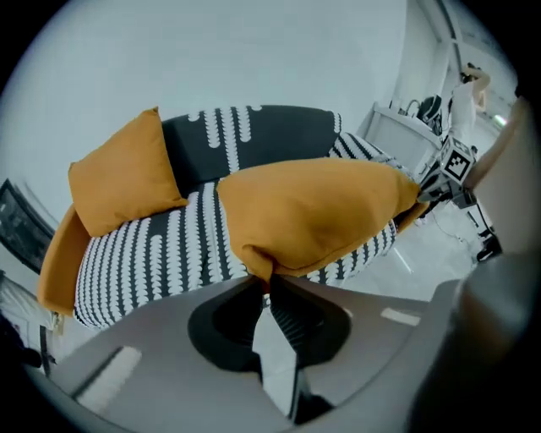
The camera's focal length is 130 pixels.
How much extra distance from the camera does the surface at (x=212, y=193) have compared with the surface at (x=156, y=167)? 173mm.
Tell me the distance between the camera and the surface at (x=184, y=287). 269mm.
What distance is the backrest located at (x=254, y=139) from the camera at? 533mm.
Identify the one closer to the camera: the surface at (x=306, y=125) or the surface at (x=378, y=249). The surface at (x=378, y=249).
